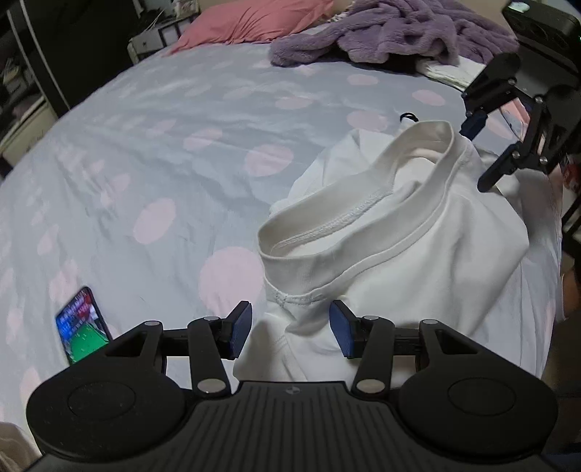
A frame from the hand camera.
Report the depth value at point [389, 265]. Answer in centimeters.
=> 14.6
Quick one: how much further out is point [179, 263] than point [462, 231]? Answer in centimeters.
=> 12.6
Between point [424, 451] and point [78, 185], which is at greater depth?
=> point [78, 185]
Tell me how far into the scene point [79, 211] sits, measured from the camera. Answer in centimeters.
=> 37.3
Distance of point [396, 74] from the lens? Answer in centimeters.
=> 50.4
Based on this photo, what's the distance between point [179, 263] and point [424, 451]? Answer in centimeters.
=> 28.6
